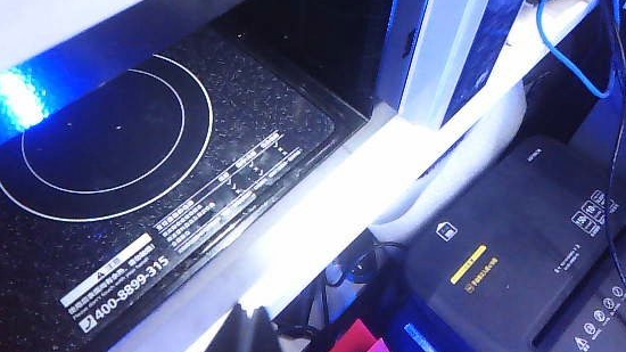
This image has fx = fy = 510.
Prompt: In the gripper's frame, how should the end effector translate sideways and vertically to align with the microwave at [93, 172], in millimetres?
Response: It's 138 millimetres left and 138 millimetres down.

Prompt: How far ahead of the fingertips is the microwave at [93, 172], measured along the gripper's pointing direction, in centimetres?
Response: Roughly 23.0 centimetres ahead of the tips.

